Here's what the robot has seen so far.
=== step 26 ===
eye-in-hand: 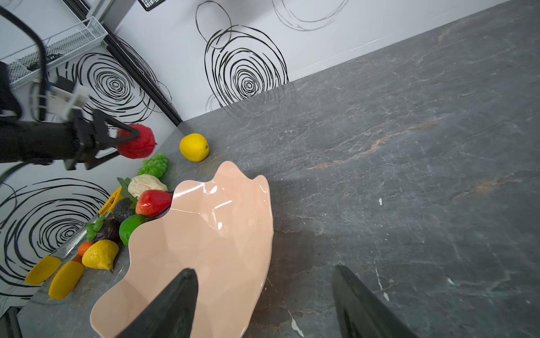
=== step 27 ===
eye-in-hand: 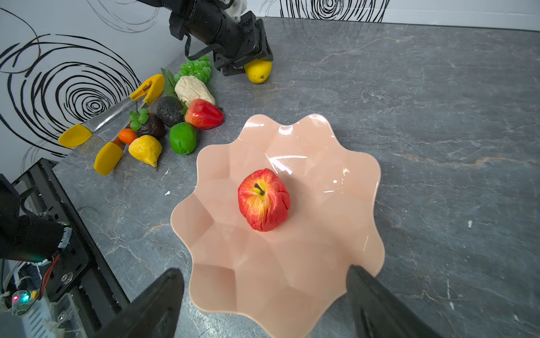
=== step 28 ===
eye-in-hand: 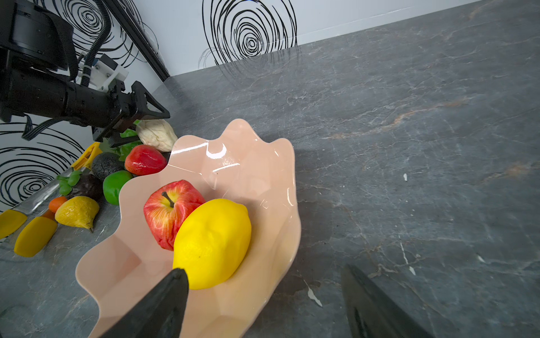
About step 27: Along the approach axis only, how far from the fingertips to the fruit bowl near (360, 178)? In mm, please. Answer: roughly 129 mm
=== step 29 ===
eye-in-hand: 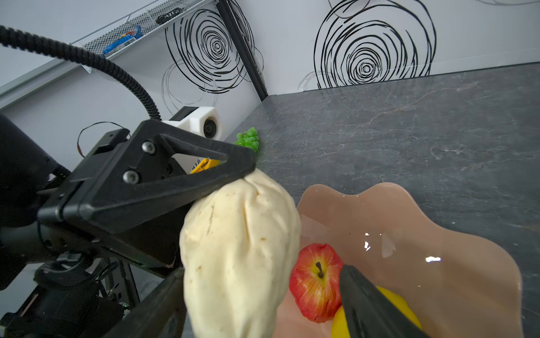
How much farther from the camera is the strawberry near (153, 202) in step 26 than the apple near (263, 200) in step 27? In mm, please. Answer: 197 mm
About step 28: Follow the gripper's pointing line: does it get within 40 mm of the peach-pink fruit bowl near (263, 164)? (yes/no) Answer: yes
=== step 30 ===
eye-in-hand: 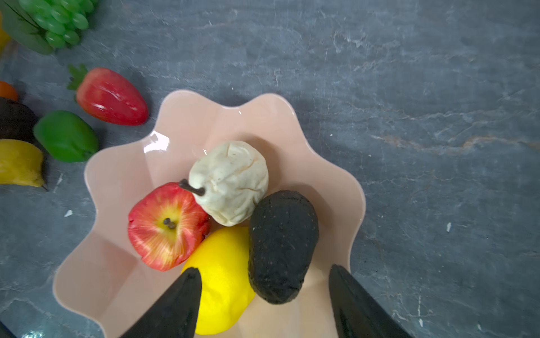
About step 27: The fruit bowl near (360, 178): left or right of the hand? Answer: right
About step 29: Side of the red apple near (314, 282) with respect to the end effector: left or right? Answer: right
